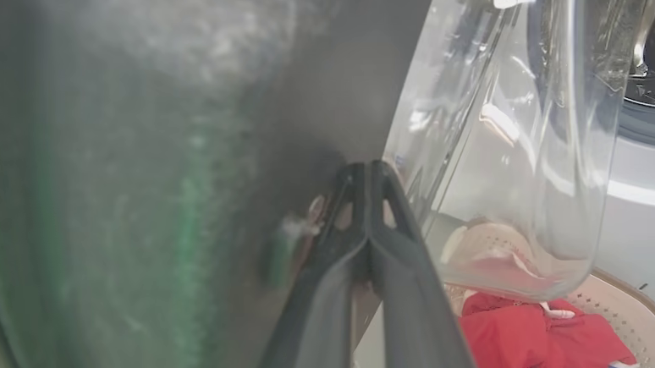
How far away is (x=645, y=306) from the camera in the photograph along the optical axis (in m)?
0.498

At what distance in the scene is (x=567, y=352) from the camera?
490 millimetres

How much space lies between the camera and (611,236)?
550 millimetres

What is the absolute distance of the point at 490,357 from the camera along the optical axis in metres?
0.481

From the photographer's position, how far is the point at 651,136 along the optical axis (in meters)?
0.456
